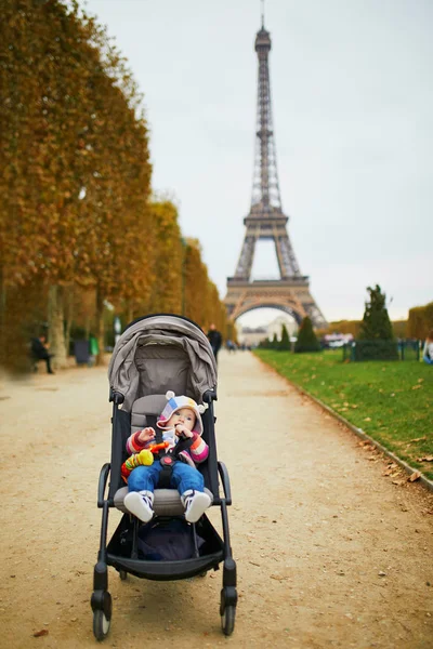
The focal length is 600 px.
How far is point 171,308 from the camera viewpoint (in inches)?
1502

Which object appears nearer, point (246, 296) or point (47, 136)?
point (47, 136)

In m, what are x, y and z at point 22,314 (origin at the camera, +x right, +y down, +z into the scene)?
(-10.90, -0.58, 33.41)

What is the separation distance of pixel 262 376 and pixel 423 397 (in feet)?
38.5

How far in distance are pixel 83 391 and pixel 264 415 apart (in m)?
6.25

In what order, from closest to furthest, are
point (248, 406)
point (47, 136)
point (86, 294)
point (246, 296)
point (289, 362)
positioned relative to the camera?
point (248, 406), point (47, 136), point (289, 362), point (86, 294), point (246, 296)

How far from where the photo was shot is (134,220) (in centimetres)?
2525

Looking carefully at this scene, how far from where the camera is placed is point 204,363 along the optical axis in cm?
412

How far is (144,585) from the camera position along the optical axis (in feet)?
12.2

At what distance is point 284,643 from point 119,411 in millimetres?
1656

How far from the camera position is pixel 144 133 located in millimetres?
25750

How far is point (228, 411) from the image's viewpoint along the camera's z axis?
1147 centimetres

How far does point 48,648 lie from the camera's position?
2863 mm

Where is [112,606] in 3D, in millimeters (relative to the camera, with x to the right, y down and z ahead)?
(-581, 1569, 3312)

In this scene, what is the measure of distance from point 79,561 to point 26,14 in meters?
19.0

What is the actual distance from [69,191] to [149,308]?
19.1m

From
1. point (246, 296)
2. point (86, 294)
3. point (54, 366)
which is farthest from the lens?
point (246, 296)

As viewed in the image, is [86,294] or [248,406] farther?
[86,294]

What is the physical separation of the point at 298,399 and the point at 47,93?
1296 cm

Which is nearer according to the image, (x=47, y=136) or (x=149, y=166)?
(x=47, y=136)

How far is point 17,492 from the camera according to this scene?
564 centimetres

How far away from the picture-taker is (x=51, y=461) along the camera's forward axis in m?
7.00

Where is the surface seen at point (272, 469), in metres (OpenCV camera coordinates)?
(0.62, 1.62, 6.61)
